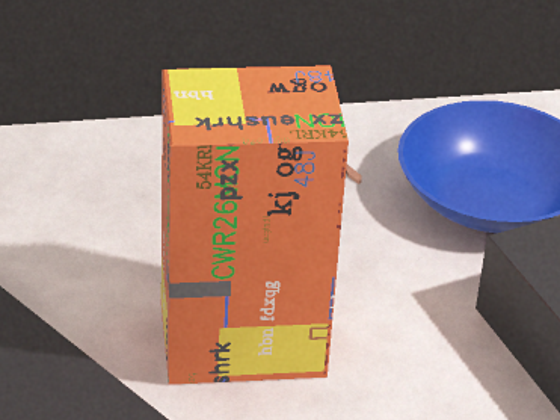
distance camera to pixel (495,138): 110.2 cm.
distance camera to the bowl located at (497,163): 109.8 cm.
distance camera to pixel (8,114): 148.2 cm.
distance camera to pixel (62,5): 142.7 cm.
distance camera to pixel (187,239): 87.5 cm.
